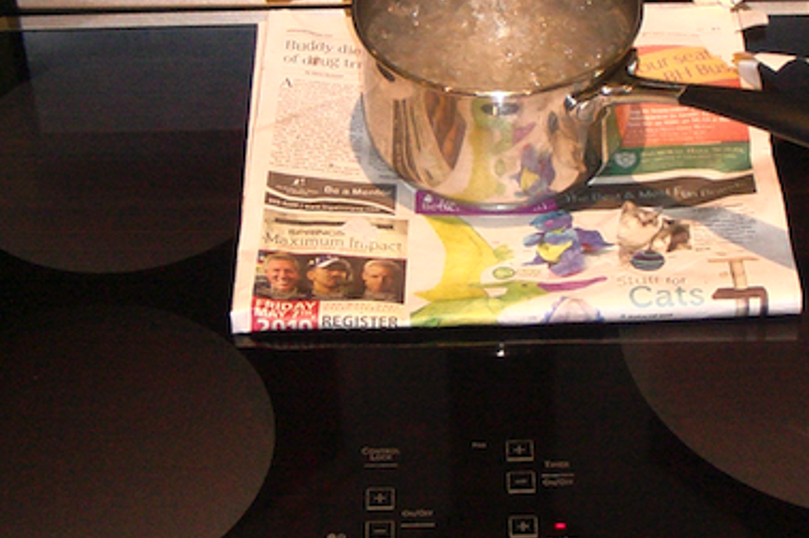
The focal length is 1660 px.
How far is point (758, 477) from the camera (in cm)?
83.2
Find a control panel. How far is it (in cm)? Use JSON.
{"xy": [515, 530], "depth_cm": 80.4}
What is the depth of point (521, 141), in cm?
91.3
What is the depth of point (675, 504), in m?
0.818
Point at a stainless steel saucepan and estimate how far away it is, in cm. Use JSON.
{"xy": [532, 67], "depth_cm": 95.6}
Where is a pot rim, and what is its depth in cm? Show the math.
Pixel: (496, 92)
Edge pixels: (353, 3), (641, 18)
Span in pixels = √((641 - 353)² + (18 - 3)²) = 288 px
Real span ≈ 15.6 cm
Depth = focal length · real span / span in pixels = 1660 · 15.6 / 288 = 89.9 cm
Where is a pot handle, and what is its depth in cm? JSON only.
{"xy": [758, 114], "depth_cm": 89.5}
